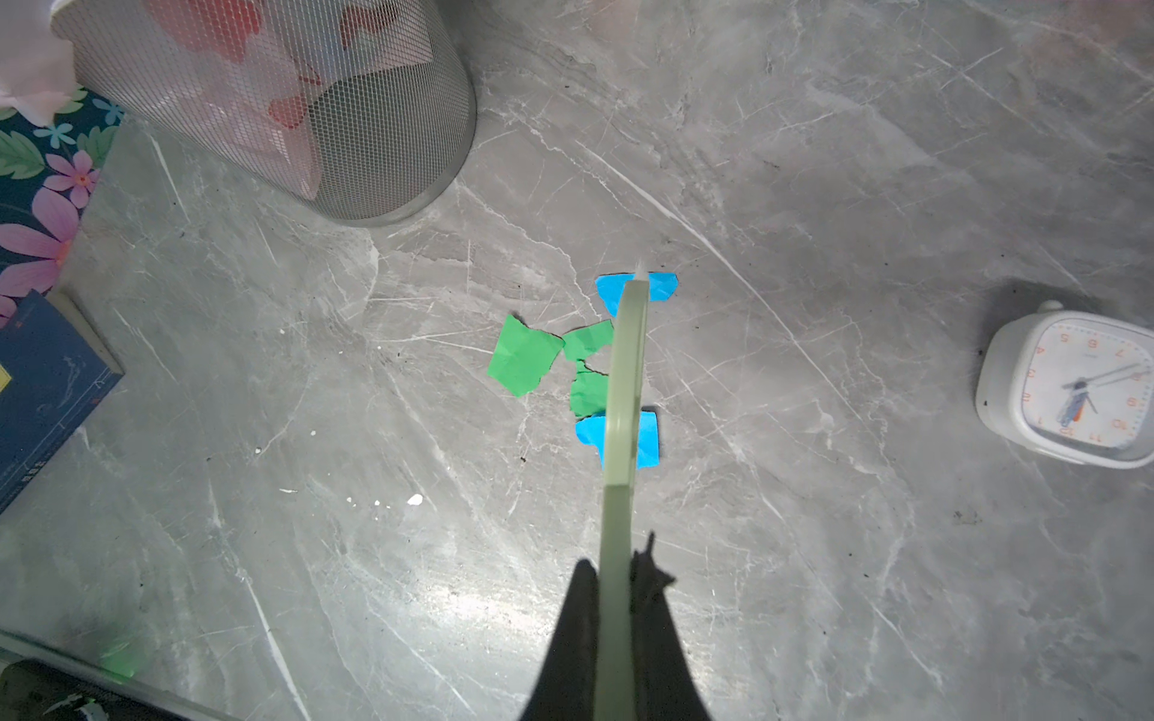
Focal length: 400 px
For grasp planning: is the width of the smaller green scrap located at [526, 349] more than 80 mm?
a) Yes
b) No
b) No
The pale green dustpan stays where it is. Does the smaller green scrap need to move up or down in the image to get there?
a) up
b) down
b) down
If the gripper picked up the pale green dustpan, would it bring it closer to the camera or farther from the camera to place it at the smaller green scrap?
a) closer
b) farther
b) farther
